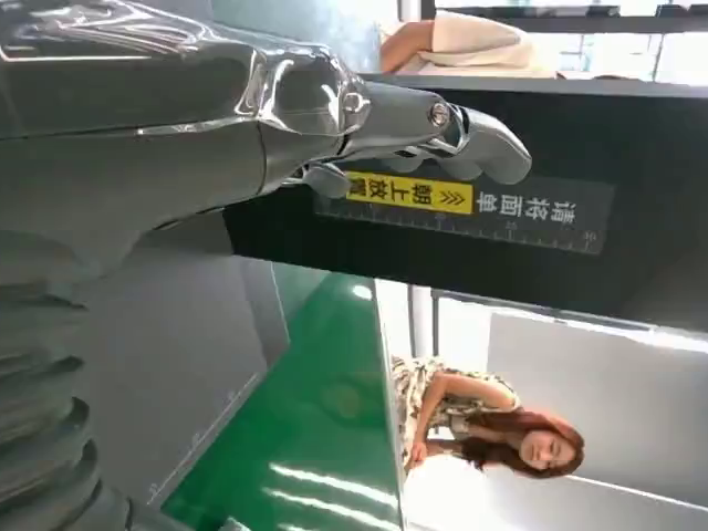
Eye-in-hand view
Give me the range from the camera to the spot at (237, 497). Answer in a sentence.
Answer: The image puts the spot at (237, 497) at a depth of 0.509 metres.
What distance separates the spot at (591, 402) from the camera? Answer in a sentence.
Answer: The distance from the camera to the spot at (591, 402) is 2.690 metres.
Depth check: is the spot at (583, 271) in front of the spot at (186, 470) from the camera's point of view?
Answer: Yes.
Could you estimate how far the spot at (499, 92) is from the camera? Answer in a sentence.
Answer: The spot at (499, 92) appears at a camera distance of 0.263 metres.
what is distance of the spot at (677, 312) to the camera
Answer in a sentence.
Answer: The z-distance from the camera to the spot at (677, 312) is 0.285 metres.
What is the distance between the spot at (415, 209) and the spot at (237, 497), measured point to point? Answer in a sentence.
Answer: The Euclidean distance from the spot at (415, 209) to the spot at (237, 497) measures 0.373 metres.
